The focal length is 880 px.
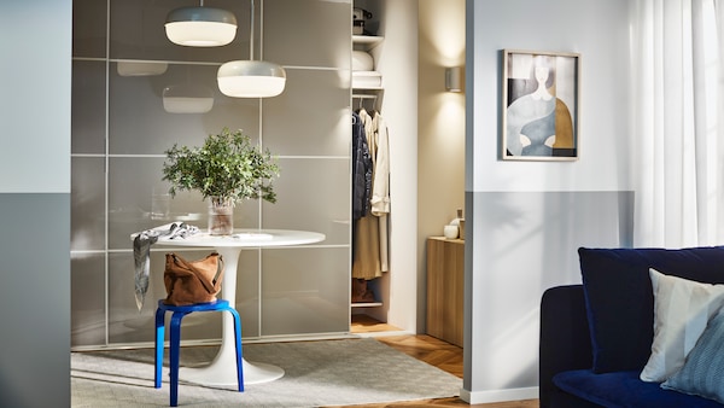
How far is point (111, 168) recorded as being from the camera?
5.40m

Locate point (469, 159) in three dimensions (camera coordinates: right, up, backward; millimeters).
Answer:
(523, 213, -4273)

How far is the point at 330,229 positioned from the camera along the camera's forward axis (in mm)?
5902

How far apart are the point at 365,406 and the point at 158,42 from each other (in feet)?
8.75

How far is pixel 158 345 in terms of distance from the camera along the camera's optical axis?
4469mm

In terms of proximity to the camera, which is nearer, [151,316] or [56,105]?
[56,105]

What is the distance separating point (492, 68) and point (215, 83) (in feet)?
6.71

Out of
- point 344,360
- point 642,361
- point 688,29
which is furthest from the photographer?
point 344,360

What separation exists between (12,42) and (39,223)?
26.5 inches

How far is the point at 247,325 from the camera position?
5727 mm

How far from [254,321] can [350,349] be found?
0.67 m

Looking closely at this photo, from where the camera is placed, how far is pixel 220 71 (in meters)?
4.80

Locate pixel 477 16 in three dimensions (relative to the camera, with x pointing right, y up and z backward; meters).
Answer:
(0.55, 0.90, -4.23)

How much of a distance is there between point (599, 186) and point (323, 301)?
218cm

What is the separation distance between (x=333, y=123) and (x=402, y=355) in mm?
1599

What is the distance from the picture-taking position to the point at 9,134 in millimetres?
3252

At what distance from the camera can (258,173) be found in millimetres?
4680

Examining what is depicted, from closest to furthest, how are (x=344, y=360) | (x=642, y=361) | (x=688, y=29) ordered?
1. (x=642, y=361)
2. (x=688, y=29)
3. (x=344, y=360)

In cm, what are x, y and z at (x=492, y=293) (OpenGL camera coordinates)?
(64, -44, -430)

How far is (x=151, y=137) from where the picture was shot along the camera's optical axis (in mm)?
5480

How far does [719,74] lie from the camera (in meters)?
4.03

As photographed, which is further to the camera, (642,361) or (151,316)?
(151,316)
